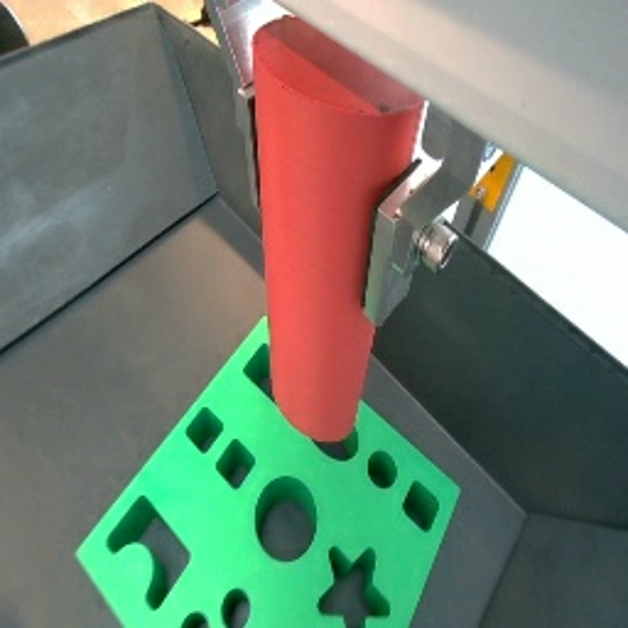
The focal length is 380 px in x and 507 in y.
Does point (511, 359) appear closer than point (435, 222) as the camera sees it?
No

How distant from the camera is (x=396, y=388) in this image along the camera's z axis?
43.6 cm

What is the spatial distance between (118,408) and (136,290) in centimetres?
12.2

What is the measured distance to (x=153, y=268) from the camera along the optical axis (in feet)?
1.631

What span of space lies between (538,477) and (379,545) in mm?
170

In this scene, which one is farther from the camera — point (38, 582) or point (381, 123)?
point (38, 582)

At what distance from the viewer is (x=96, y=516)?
359mm

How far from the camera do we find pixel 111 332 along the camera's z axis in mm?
451

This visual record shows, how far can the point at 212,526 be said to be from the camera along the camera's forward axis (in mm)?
313

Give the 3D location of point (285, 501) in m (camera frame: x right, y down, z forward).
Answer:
(-0.020, 0.137, 0.373)

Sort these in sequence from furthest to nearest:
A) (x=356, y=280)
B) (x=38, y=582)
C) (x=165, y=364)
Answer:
(x=165, y=364)
(x=38, y=582)
(x=356, y=280)

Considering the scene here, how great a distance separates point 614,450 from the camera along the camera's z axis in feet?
1.017

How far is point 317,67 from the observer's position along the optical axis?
4.54 inches

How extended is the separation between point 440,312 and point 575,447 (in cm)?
14.4

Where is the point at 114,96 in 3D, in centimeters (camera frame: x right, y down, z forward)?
(-25.0, -21.2, 49.3)

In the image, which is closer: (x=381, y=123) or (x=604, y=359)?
(x=381, y=123)

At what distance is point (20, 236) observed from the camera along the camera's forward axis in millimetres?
436

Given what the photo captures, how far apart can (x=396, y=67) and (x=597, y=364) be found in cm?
31.5

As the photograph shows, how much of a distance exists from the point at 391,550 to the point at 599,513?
0.619 ft

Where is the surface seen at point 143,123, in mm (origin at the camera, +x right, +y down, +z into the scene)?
(-220, -192, 512)

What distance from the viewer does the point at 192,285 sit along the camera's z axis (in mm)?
488

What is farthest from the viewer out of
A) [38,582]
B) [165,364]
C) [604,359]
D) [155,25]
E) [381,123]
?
[155,25]

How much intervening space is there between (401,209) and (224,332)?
36.8 cm
